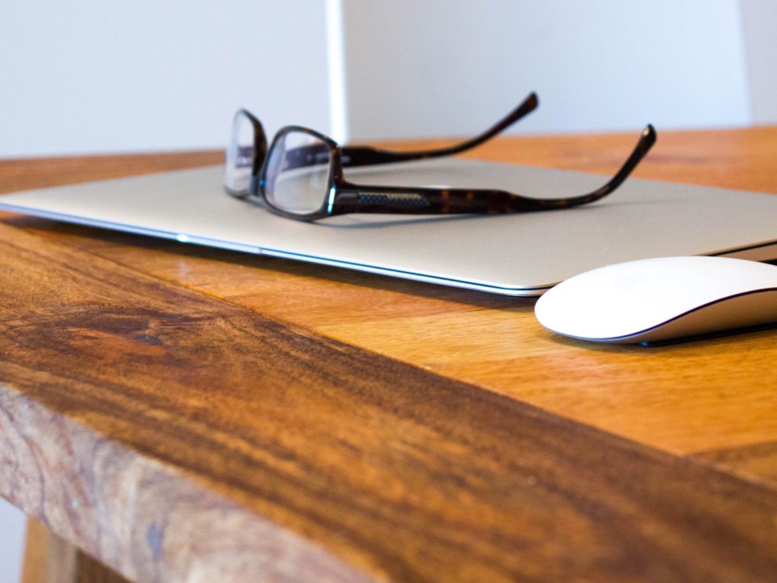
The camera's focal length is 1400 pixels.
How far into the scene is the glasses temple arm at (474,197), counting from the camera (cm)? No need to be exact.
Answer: 55 centimeters
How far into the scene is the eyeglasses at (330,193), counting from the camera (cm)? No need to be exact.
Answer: 54 centimeters
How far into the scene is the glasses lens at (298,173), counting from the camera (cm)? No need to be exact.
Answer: 58 centimeters
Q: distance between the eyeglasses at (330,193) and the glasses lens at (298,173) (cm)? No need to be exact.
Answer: 4 centimeters
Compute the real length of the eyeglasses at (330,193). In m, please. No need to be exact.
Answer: 0.16 meters
